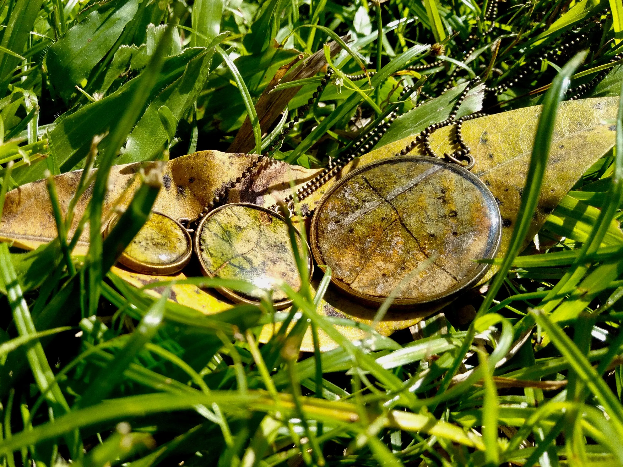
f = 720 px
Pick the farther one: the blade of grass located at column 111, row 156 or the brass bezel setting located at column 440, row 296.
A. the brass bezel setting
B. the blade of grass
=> A
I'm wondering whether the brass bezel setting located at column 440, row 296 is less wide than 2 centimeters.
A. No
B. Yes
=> A
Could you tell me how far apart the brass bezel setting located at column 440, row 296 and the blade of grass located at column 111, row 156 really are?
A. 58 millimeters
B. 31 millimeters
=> A
